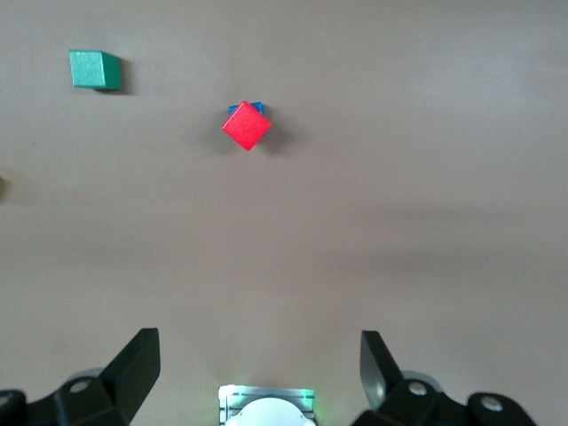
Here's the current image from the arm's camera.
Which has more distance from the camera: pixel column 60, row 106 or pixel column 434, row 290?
pixel column 434, row 290
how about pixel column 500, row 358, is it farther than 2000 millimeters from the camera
Nope
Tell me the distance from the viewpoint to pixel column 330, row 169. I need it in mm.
580
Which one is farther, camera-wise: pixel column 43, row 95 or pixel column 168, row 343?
pixel column 168, row 343
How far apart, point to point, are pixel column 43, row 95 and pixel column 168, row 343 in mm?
490
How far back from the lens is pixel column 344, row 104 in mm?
552
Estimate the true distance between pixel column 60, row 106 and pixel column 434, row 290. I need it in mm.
723
